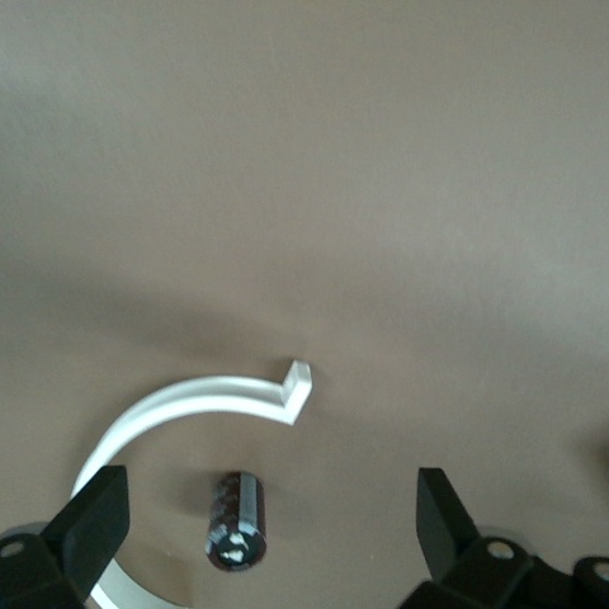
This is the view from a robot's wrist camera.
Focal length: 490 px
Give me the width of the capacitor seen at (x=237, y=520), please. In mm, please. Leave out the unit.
27
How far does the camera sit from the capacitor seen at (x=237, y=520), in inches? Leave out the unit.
9.3
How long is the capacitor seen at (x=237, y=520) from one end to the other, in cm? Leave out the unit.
5.0
